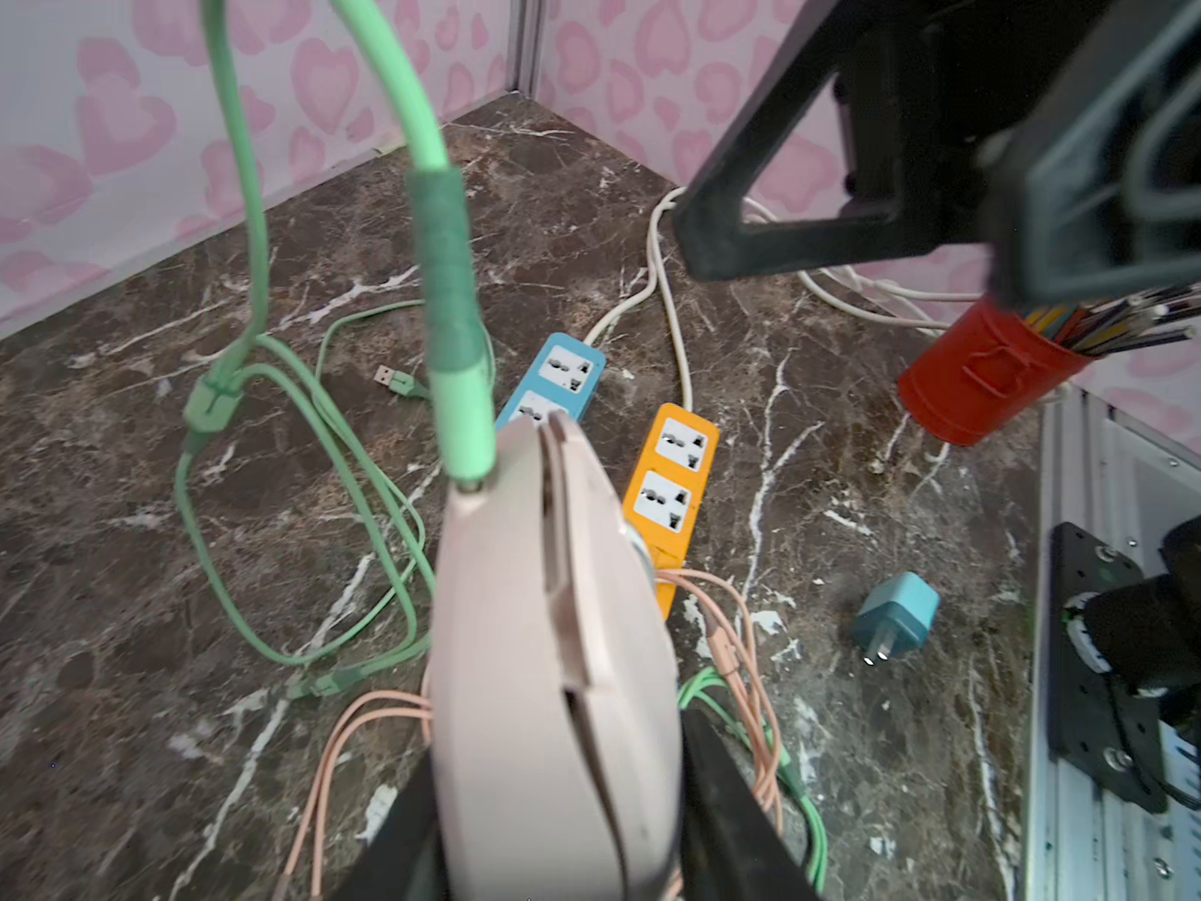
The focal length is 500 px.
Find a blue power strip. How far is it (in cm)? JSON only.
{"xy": [564, 373], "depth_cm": 38.1}
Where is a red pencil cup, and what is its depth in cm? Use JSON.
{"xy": [990, 364], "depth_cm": 41.7}
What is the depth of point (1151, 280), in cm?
5.9
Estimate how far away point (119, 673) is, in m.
0.26
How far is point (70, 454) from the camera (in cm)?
30.8
